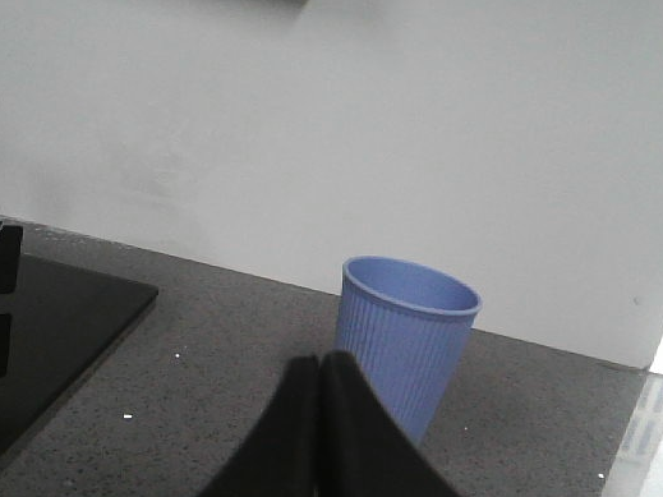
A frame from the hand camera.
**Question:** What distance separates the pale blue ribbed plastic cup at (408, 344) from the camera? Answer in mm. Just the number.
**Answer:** 340

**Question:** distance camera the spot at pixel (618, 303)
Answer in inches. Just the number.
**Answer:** 23.1

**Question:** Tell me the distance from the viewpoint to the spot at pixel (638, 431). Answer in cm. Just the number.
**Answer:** 48.7

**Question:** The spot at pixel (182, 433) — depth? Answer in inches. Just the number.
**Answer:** 13.9

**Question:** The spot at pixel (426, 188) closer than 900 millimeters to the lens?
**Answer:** Yep.

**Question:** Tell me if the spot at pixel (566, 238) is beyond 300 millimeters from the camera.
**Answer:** Yep.

